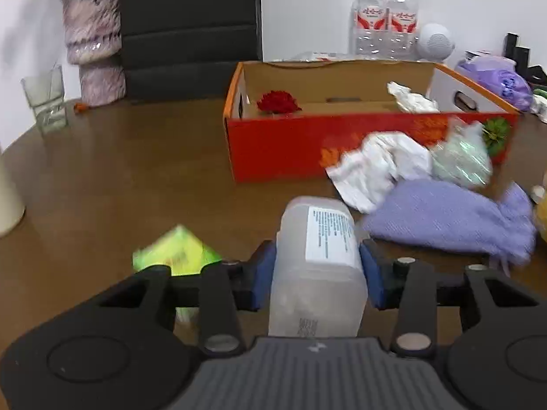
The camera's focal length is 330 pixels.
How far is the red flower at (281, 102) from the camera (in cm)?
46.2
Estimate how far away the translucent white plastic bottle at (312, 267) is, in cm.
12.5
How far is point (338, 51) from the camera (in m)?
0.645
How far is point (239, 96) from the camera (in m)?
0.382
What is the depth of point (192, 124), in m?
0.445
